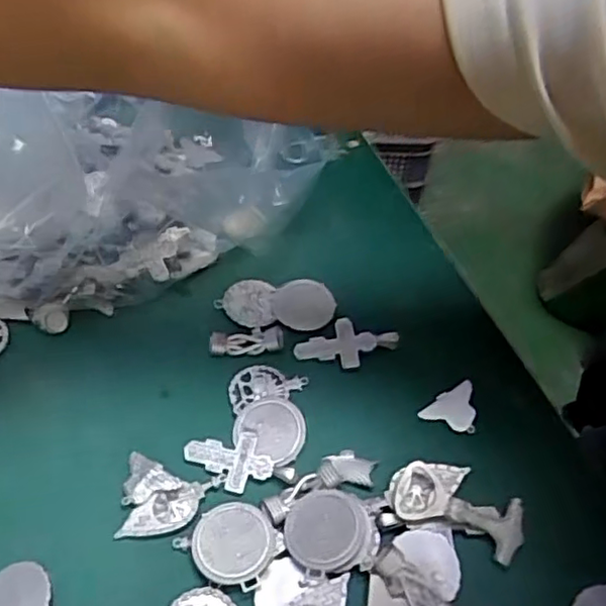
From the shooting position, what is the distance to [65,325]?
40.5 cm

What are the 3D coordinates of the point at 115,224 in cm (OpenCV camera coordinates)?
(-11.9, -5.0, 41.3)

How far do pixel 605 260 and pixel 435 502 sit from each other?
1006 mm

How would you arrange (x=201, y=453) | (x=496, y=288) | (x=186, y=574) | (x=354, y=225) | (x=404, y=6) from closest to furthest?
(x=404, y=6) → (x=186, y=574) → (x=201, y=453) → (x=354, y=225) → (x=496, y=288)

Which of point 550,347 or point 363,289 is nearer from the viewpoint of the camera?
point 363,289

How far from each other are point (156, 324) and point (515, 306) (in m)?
1.023

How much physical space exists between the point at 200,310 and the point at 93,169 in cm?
11.4

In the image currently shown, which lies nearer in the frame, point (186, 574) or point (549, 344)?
point (186, 574)

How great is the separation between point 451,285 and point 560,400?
965 millimetres

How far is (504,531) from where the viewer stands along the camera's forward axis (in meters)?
0.330

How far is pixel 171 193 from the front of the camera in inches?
16.95

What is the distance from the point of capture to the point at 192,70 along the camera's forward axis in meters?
0.240

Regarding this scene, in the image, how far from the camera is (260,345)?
1.311 feet

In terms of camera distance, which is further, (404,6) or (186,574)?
(186,574)

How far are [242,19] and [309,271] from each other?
228mm

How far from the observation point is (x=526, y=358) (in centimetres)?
129.1

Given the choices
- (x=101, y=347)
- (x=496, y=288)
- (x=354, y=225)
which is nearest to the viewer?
(x=101, y=347)

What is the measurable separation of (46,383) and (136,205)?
12.5 centimetres

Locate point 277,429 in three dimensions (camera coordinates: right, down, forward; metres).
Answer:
(-0.015, 0.072, 0.366)

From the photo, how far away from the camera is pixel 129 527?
0.335 m

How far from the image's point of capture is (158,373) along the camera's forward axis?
396 mm

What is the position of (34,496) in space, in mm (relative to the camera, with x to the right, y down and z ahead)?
(-147, 106, 355)

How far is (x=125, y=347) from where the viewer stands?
405mm
